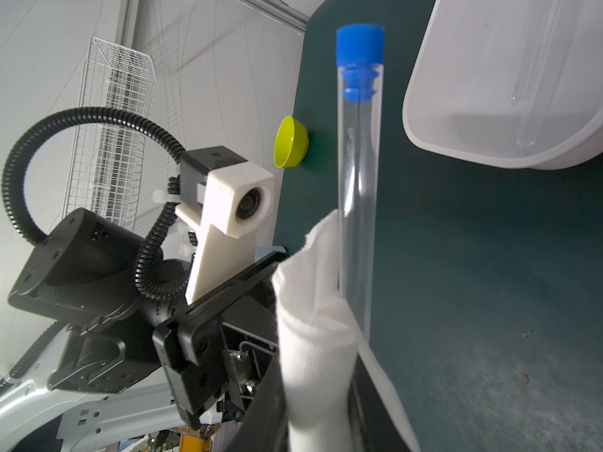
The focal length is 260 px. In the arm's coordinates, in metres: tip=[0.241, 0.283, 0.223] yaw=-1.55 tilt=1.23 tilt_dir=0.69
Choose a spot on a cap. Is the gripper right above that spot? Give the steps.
Cap: pixel (360, 46)
Where the gripper would land: (565, 342)
Error right in the picture: about 0.054 m (measured in the arm's xy plane; from this camera angle, the point appears left of the landing spot)
Error up in the picture: about 0.079 m
Picture right, in the arm's axes = (cos(yaw), sin(yaw)) = (cos(-1.55), sin(-1.55)) = (0.021, -1.000)
Picture up, in the arm's axes = (-sin(yaw), cos(yaw)) = (1.000, 0.021)
Move = error right * picture right + error up * picture up = 0.054 * (0.021, -1.000) + 0.079 * (1.000, 0.021) = (0.080, -0.052) m
Target = tip + move = (0.241, 0.283) + (0.080, -0.052) = (0.321, 0.231) m
Length of the move = sqrt(0.080^2 + (-0.052)^2) = 0.095 m
Lined up (within 0.02 m)? 0.095 >= 0.02, so no
